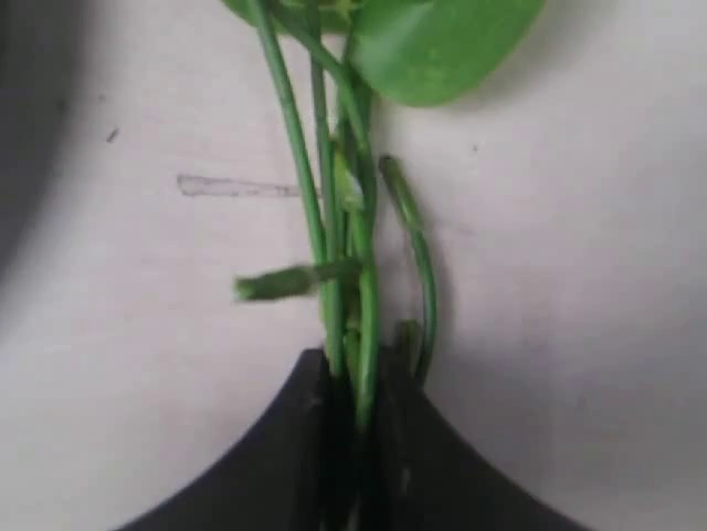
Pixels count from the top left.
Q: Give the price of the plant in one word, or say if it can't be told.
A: Unknown
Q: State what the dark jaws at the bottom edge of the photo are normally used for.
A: They are normally used for gripping and holding objects.
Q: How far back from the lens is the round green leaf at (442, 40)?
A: Approximately 95 millimeters.
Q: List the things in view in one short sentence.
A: There are thin green stems, green leaves, dark gripper jaws and a pale surface with a few dark marks.
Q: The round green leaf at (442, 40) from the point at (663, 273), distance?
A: Approximately 72 millimeters.
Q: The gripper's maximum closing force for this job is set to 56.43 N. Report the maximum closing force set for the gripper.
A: The maximum closing force is set to 56.43 N.
